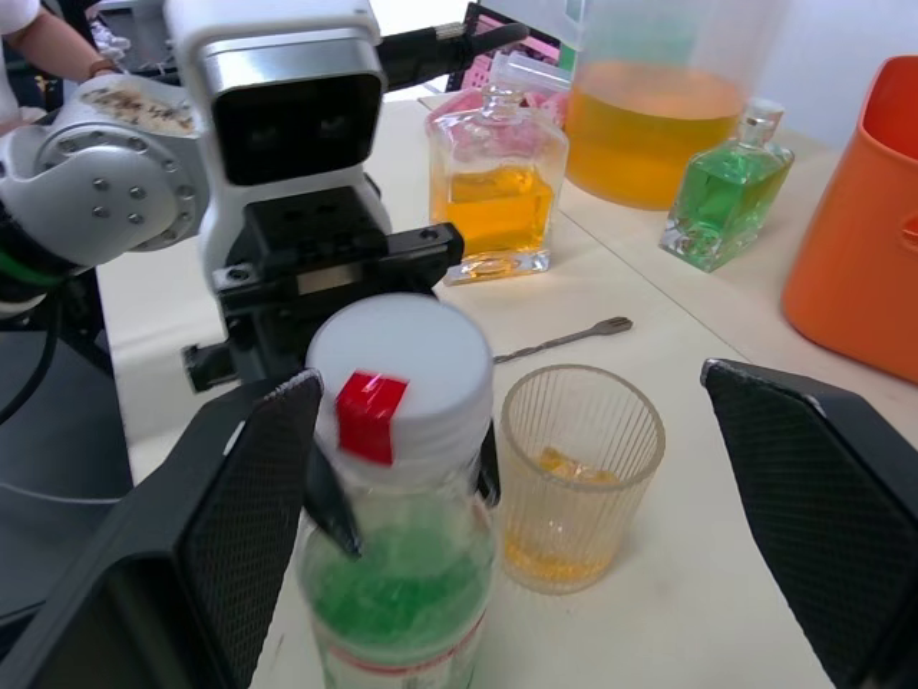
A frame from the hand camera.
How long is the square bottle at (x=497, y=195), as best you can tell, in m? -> The maximum extent of the square bottle at (x=497, y=195) is roughly 0.139 metres.
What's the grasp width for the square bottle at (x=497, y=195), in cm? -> A grasp on the square bottle at (x=497, y=195) requires a jaw opening of about 9.8 centimetres.
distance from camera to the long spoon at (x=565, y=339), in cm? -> The estimated depth of the long spoon at (x=565, y=339) from the camera is 40.5 centimetres.
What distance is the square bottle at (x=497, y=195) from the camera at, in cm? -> Measured from the camera, the square bottle at (x=497, y=195) is 41.3 centimetres away.
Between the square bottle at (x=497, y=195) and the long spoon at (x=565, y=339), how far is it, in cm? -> As the crow flies, the long spoon at (x=565, y=339) to the square bottle at (x=497, y=195) is 11.7 centimetres.
